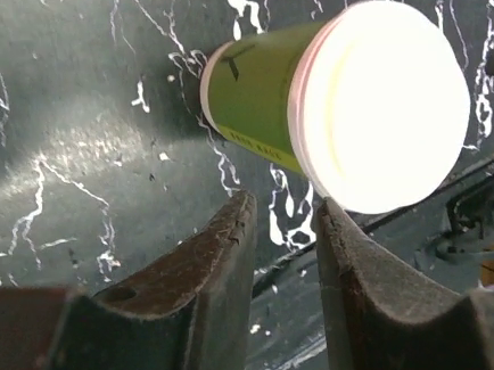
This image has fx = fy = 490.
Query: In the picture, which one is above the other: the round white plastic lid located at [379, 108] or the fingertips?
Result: the round white plastic lid located at [379, 108]
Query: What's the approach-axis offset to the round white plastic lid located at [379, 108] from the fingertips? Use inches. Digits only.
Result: 2.1
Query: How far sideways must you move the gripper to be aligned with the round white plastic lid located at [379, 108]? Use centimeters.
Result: 3.7 right
